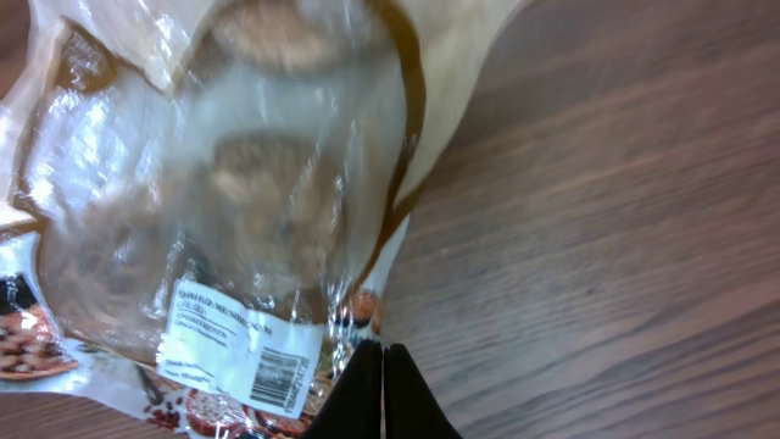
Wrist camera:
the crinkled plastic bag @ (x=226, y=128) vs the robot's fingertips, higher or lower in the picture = higher
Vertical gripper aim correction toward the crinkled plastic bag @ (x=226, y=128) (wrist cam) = up
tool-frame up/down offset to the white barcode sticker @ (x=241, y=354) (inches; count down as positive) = 1.1
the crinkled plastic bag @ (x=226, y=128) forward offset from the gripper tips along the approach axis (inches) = 2.1
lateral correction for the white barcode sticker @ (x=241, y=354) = left
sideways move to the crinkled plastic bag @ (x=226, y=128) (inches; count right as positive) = -2.0
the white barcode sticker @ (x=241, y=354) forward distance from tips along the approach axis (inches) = 1.3
